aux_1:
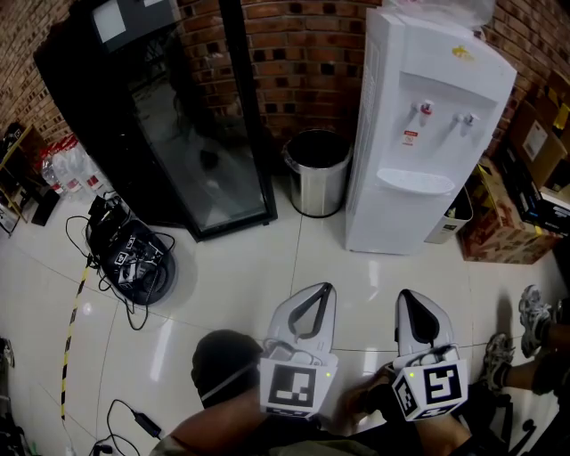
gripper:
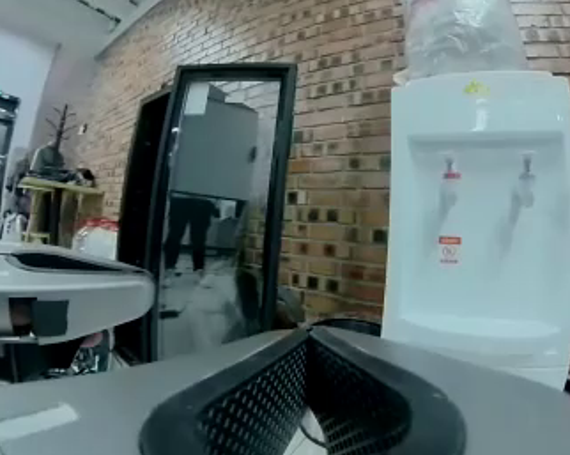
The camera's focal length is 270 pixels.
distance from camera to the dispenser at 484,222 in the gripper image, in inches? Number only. 13.6
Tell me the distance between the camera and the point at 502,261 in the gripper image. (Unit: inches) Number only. 12.9
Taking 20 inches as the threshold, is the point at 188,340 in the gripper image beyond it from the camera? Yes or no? yes
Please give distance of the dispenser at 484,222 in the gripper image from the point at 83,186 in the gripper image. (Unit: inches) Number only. 99.5
